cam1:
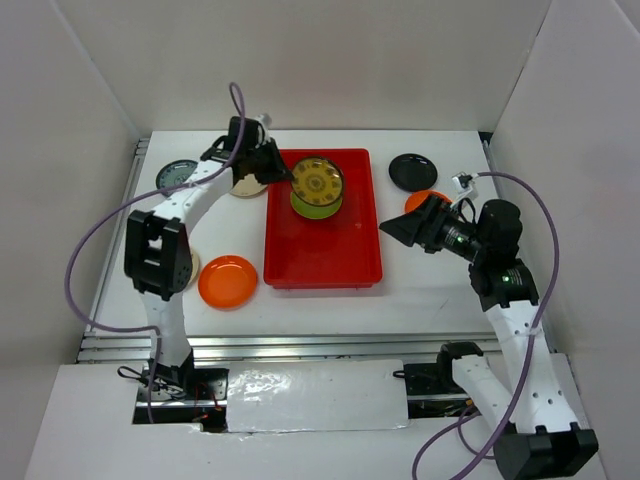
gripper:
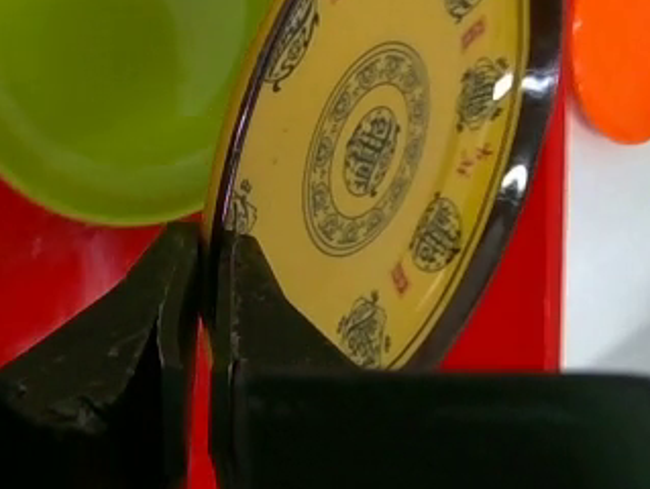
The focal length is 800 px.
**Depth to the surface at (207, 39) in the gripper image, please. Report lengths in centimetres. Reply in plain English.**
29.0 cm, roughly.

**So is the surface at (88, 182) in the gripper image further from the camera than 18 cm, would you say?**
yes

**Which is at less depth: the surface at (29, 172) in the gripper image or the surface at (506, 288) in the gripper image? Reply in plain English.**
The closer one is the surface at (29, 172) in the gripper image.

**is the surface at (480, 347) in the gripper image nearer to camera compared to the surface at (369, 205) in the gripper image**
no

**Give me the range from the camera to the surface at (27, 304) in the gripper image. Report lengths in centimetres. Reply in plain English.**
Depth: 28.4 cm.

